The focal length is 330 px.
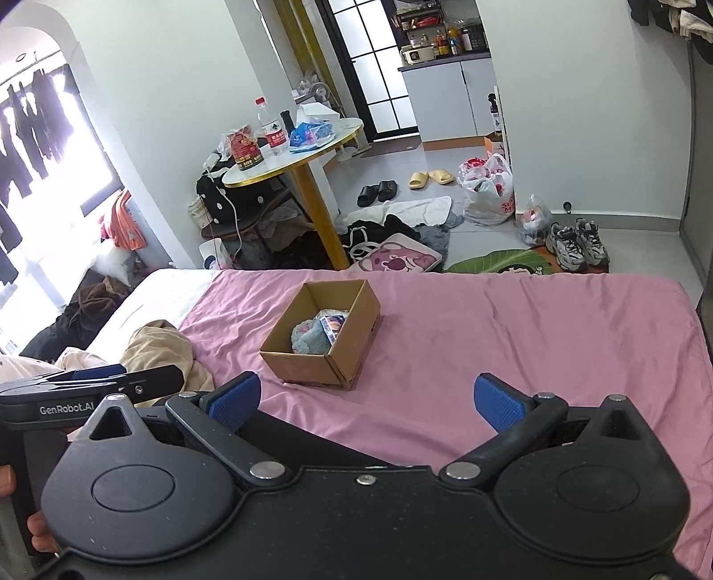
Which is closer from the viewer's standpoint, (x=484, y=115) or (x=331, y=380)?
(x=331, y=380)

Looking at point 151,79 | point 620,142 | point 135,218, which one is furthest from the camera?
point 135,218

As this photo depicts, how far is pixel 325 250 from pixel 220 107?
1.046 m

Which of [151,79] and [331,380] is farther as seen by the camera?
[151,79]

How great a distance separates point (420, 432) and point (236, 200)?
4.547 feet

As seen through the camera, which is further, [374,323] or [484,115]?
[484,115]

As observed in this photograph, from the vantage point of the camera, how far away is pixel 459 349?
545mm

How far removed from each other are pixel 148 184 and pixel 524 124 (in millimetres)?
1790

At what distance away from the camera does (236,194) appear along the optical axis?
4.730ft

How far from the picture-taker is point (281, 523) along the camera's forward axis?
0.043m

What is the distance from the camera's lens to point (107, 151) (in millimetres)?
1272

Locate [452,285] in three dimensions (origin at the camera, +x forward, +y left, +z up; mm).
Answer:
(662, -175, 18)

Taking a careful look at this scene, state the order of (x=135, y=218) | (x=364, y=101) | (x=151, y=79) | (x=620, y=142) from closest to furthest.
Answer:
(x=620, y=142)
(x=151, y=79)
(x=135, y=218)
(x=364, y=101)

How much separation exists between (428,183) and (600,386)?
191.2 centimetres

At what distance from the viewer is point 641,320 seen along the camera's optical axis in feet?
1.395

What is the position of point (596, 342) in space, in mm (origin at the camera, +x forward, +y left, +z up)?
(443, -373, -77)

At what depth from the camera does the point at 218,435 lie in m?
0.067

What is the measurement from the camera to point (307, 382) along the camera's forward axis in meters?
0.578

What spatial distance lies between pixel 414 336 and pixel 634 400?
40.2 cm

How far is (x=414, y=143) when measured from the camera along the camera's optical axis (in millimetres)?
2813

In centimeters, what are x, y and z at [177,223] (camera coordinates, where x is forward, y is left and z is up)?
(154.4, 101.2, 38.2)

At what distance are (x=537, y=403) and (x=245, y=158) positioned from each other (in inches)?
45.90

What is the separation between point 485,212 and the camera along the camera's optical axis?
149.1 cm
